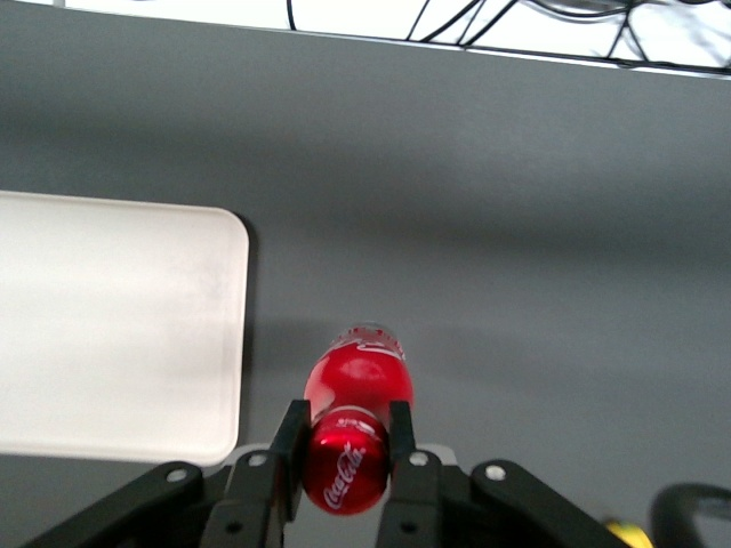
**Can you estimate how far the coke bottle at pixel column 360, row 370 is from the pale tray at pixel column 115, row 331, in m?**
0.370

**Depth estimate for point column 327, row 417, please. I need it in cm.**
14.0

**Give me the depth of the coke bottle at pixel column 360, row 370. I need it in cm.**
18.8

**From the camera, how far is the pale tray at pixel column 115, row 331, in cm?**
45.2

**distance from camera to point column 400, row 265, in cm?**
45.7

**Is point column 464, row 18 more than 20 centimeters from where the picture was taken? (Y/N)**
Y

